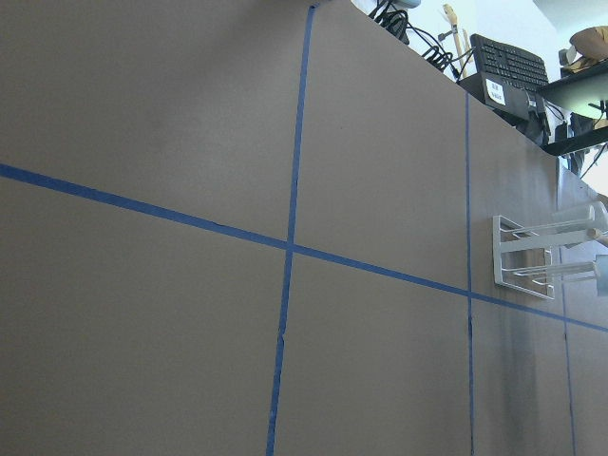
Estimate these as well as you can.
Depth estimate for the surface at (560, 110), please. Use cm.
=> It's about 141.4cm away.
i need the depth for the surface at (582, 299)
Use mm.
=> 1089mm.
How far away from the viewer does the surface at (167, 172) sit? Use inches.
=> Estimated at 17.3in.
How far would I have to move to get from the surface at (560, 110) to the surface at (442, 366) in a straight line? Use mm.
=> Roughly 1125mm in a straight line.
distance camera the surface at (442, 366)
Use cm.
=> 67.6cm, roughly.
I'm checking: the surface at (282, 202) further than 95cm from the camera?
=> no
